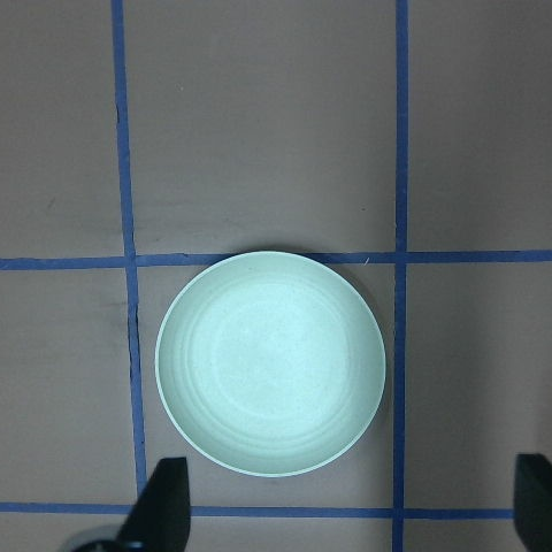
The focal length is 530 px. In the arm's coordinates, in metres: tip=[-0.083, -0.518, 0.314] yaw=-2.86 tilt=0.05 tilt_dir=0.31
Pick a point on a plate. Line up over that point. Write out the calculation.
Plate: at (270, 362)
Where the gripper would land: (340, 305)
Offset right in the image: about -0.063 m
Offset up in the image: about -0.053 m
Image right, in the arm's axes = (cos(yaw), sin(yaw)) = (cos(-2.86), sin(-2.86)) = (-0.961, -0.278)
Image up, in the arm's axes = (-sin(yaw), cos(yaw)) = (0.278, -0.961)
Move = offset right * image right + offset up * image up = -0.063 * (-0.961, -0.278) + (-0.053) * (0.278, -0.961) = (0.046, 0.068) m
New position = tip + move = (-0.083, -0.518) + (0.046, 0.068) = (-0.037, -0.450) m
Distance to move = sqrt(0.046^2 + 0.068^2) = 0.082 m
Lined up already (within 0.02 m)? 0.082 >= 0.02, so no
